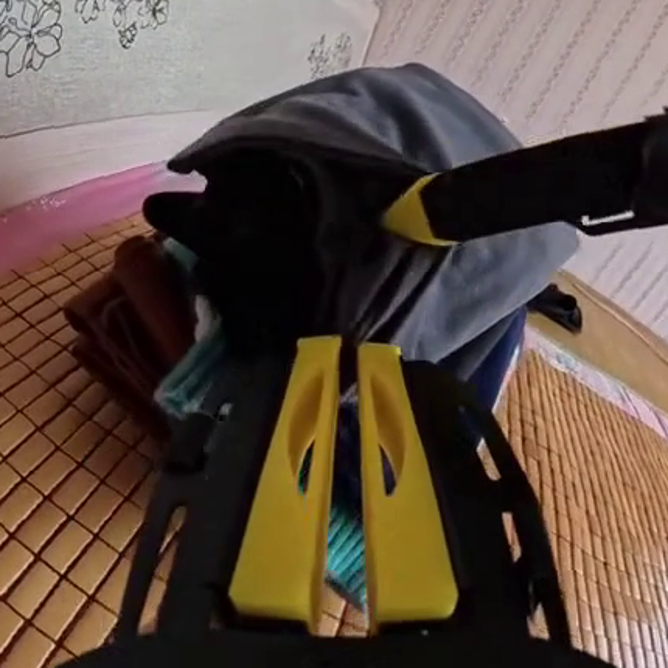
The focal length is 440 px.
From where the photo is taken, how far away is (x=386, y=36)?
142.9 centimetres

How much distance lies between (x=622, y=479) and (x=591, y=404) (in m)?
0.20

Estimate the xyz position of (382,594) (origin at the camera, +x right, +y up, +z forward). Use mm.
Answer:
(7, -41, 61)

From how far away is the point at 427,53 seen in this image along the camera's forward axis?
4.674 feet

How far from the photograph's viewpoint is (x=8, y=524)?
0.22 meters

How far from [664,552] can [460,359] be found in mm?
580

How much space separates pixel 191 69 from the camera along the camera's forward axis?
62.3cm

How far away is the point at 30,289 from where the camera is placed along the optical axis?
0.37m

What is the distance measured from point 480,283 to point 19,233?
1.566 feet

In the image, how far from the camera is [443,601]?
2.34 inches

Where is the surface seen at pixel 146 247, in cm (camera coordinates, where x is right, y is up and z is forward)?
(-11.7, 5.3, 25.6)

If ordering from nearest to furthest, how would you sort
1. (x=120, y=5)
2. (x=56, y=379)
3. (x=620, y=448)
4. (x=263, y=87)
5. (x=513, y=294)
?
(x=513, y=294), (x=56, y=379), (x=120, y=5), (x=620, y=448), (x=263, y=87)

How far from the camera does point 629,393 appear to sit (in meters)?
0.91

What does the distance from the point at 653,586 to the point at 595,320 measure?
100.5 cm

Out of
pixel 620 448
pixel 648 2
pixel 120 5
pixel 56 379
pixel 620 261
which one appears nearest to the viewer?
pixel 56 379

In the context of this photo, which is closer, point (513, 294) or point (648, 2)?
point (513, 294)

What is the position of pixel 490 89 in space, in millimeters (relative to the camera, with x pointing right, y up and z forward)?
(576, 921, 1429)

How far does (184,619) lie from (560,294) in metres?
1.23

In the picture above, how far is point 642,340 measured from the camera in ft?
4.54

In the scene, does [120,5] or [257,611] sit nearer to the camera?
[257,611]

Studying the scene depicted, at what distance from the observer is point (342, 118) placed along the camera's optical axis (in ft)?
0.68

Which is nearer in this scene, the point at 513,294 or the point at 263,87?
the point at 513,294

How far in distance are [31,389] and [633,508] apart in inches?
30.54
